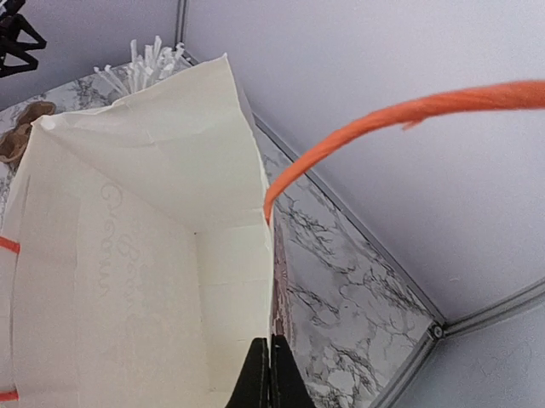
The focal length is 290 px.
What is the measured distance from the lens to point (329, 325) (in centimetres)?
49.5

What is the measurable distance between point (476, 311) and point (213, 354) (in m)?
0.554

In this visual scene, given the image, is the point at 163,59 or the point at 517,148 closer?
the point at 517,148

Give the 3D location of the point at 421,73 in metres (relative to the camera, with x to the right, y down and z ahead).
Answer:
(0.260, -0.214, 0.410)

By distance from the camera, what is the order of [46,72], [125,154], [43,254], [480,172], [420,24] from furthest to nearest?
[46,72], [480,172], [420,24], [125,154], [43,254]

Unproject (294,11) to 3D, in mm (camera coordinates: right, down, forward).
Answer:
(61, -411, 540)

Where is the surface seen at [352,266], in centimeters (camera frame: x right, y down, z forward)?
(17.8, 13.3, 57.9)

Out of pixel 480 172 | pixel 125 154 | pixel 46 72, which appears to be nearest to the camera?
pixel 125 154

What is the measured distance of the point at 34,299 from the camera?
0.112 metres

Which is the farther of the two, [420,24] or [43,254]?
[420,24]

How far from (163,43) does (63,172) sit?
96.7cm

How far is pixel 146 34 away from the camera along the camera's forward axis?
2.689ft

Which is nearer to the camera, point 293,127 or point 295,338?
point 295,338

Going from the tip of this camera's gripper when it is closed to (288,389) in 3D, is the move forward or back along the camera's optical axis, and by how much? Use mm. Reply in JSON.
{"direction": "back", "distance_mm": 31}

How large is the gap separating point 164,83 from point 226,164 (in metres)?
0.080

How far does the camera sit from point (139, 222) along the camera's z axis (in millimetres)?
212

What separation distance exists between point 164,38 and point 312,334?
1004mm

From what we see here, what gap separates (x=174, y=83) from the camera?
0.117 m

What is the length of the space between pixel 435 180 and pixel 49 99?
38.55 inches

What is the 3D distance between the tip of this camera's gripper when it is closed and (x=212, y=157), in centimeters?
12.1

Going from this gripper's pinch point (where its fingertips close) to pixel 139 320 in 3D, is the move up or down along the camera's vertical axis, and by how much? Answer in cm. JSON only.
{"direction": "down", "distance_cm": 3.8}

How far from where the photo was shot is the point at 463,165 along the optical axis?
419mm

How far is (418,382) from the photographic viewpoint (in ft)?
1.510

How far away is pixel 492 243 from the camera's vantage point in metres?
0.420

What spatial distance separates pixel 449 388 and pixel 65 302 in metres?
0.584

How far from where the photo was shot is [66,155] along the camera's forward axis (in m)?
0.139

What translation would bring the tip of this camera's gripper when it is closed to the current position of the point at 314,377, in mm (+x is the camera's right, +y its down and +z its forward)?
(82, 247, 340)
